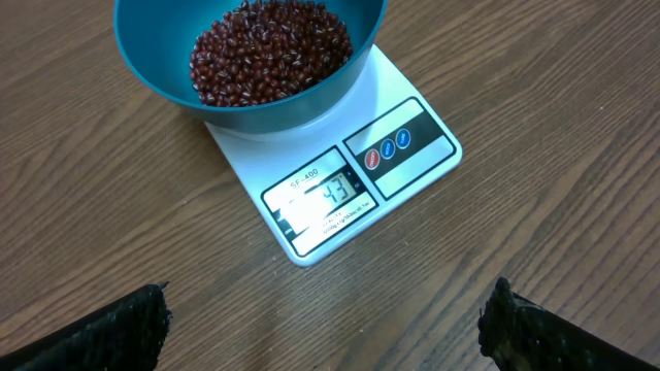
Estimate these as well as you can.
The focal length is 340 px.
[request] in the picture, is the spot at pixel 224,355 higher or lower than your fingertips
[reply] In the picture, the spot at pixel 224,355 appears lower than the fingertips.
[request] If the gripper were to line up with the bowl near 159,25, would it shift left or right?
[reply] For the bowl near 159,25, it's left.
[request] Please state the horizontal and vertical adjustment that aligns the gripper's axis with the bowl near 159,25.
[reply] It's 12.2 cm left and 7.1 cm up in the gripper's frame.
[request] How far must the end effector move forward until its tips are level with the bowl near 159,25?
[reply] Looks like 19.0 cm.
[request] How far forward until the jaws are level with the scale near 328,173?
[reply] About 15.7 cm, forward only.
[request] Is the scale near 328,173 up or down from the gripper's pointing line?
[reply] It's down.
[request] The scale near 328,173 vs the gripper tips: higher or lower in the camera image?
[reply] In the camera image, the scale near 328,173 appears higher than the gripper tips.
